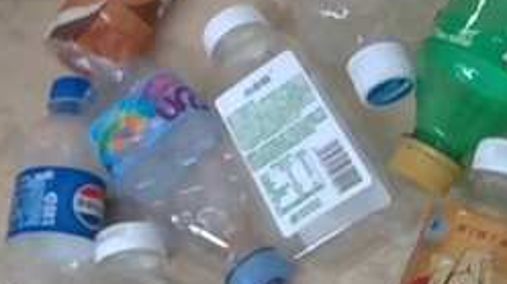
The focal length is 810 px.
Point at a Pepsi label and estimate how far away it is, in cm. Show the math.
Pixel: (58, 199)
Endpoints: (13, 201), (105, 204)
Span in pixels = sqrt((105 - 13)^2 + (204 - 201)^2) = 92 px
Actual span ≈ 5.5 cm
Distance from the camera = focal length * actual span / span in pixels = 810 * 5.5 / 92 = 48.4 cm
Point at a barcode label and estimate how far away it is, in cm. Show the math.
Pixel: (334, 160)
Endpoints: (326, 143), (350, 186)
Span in pixels = sqrt((350 - 326)^2 + (186 - 143)^2) = 49 px
Actual span ≈ 2.5 cm
Distance from the camera = focal length * actual span / span in pixels = 810 * 2.5 / 49 = 41.3 cm
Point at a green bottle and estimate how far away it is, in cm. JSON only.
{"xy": [497, 45], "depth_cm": 36.3}
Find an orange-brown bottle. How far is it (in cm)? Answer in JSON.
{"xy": [107, 21], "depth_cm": 50.9}
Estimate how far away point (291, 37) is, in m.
0.470
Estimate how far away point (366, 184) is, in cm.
38.5
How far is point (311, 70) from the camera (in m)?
0.431
